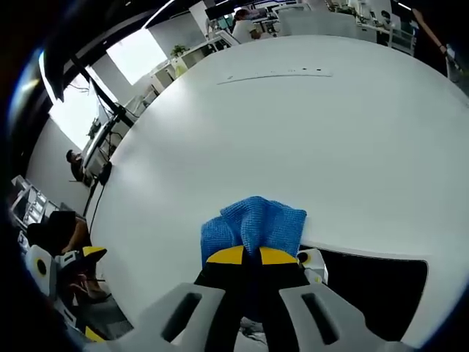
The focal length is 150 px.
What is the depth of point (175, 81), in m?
0.671
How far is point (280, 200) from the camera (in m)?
0.153
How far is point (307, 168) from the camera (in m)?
0.160
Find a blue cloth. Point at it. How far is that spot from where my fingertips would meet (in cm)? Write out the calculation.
Where the fingertips would meet: pixel (256, 240), depth ≈ 12.8 cm
Blue cloth: pixel (254, 223), depth ≈ 11.3 cm
Forward = object depth − fingertip depth = 11.3 − 12.8 = -1.5 cm
Right of the fingertips ≈ -0.3 cm
Down from the fingertips ≈ -2.1 cm
Straight-line distance = √(forward² + right² + down²) = √((-1.5)² + (-0.3)² + (-2.1)²) = 2.6 cm
